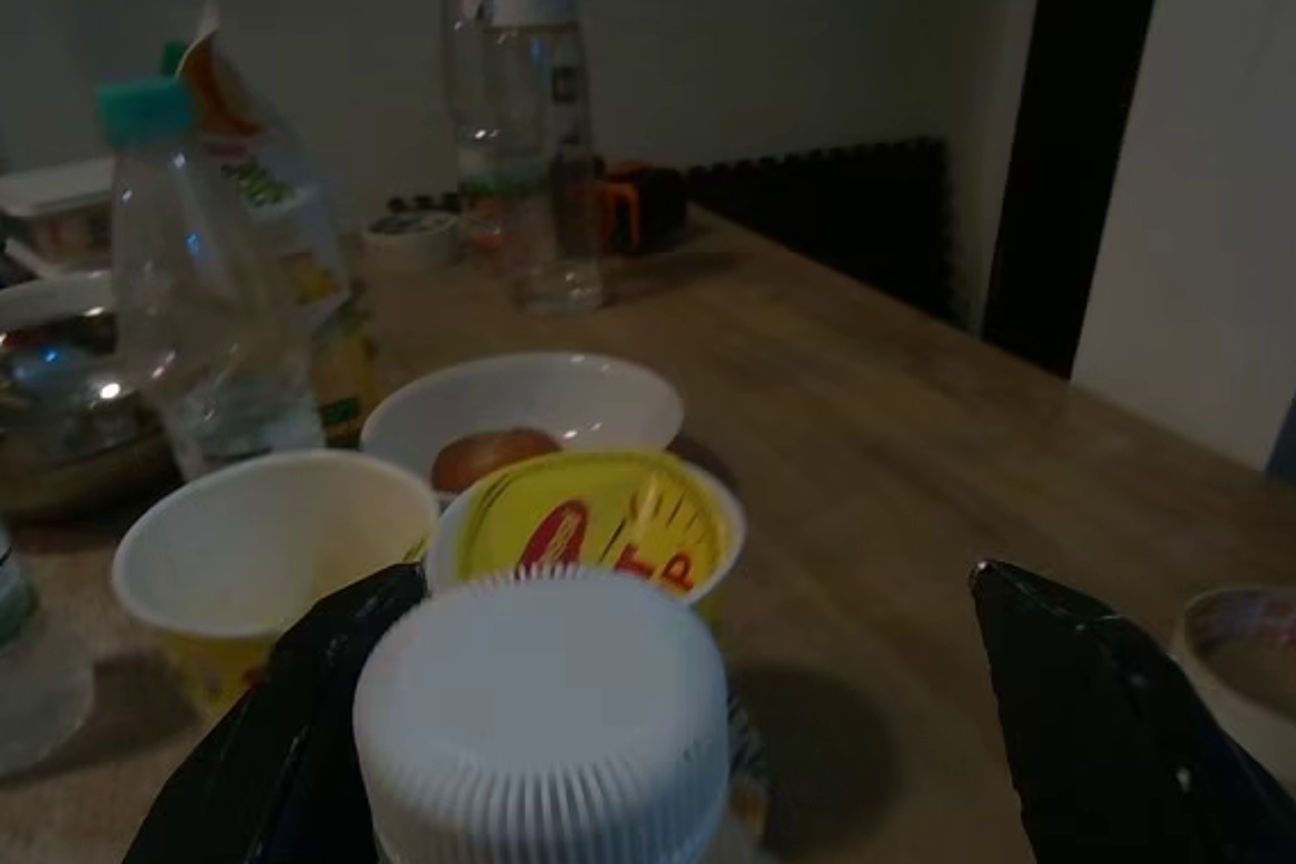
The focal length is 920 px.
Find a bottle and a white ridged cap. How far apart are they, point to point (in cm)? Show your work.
Bottle: pixel (212, 346), depth ≈ 34.8 cm
White ridged cap: pixel (544, 740), depth ≈ 6.6 cm
Difference across the image ≈ 17.4 cm
Depth difference = 34.8 - 6.6 = 28.2 cm
Total distance = sqrt(difference across the image^2 + depth difference^2) = sqrt(17.4^2 + 28.2^2) = 33.1 cm
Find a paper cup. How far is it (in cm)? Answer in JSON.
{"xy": [226, 562], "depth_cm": 29.2}
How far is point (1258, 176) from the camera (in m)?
0.439
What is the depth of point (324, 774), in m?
0.073
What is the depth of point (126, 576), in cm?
25.9
